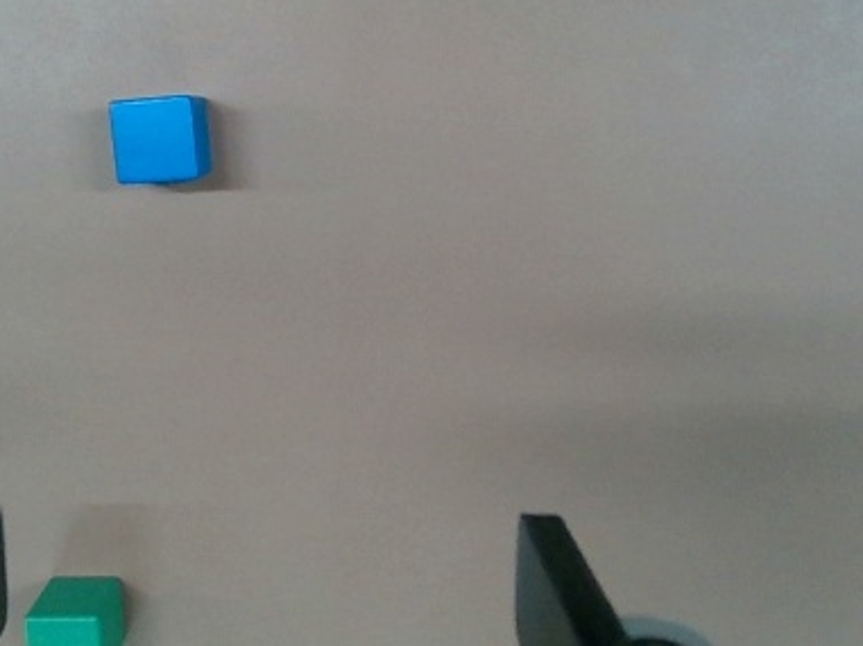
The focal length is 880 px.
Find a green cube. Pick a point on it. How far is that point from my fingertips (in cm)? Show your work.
Where the fingertips would meet: pixel (269, 535), depth ≈ 16.4 cm
Green cube: pixel (75, 633), depth ≈ 56.2 cm
Ahead = object depth - fingertip depth = 56.2 - 16.4 = 39.8 cm
Right of the fingertips ≈ -15.1 cm
Down from the fingertips ≈ 20.9 cm
Total distance = sqrt(ahead^2 + right^2 + down^2) = sqrt(39.8^2 + (-15.1)^2 + 20.9^2) = 47.4 cm
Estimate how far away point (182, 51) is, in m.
0.560
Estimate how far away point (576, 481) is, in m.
0.581
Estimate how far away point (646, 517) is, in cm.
58.2
